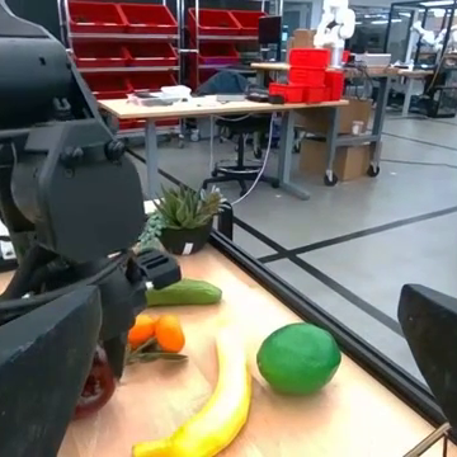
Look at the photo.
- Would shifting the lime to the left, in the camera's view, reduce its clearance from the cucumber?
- Yes
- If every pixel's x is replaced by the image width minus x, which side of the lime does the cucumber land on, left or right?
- Right
